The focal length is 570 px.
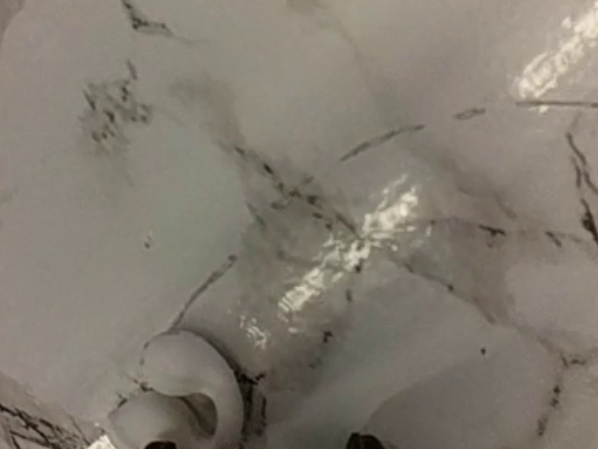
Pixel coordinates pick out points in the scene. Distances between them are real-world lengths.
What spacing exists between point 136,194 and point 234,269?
0.078ft

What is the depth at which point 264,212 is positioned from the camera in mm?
98

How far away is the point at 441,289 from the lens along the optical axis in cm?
9.1

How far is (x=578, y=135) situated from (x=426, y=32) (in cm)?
2.9

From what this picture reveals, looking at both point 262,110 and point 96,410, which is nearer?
point 262,110

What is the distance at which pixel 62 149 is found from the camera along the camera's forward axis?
0.357ft

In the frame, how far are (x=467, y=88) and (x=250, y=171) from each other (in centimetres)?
3.9

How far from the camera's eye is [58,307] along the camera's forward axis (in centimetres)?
11.5

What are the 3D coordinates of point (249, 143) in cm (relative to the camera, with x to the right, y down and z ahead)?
(-0.9, -1.4, 9.7)

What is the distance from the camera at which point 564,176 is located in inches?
3.28

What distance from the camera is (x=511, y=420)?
0.091 metres

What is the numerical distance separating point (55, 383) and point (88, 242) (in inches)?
1.42

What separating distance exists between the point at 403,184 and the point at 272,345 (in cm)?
3.7

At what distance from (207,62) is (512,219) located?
0.058m

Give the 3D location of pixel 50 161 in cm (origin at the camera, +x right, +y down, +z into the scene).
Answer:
(-5.1, -1.3, 11.0)

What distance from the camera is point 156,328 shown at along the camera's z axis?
108 mm

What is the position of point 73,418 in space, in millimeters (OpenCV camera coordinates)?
(-50, 45, 119)

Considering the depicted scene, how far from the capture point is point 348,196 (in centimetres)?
9.4

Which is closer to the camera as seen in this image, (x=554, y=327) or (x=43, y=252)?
(x=554, y=327)

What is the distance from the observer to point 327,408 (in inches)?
3.95

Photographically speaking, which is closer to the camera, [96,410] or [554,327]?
[554,327]
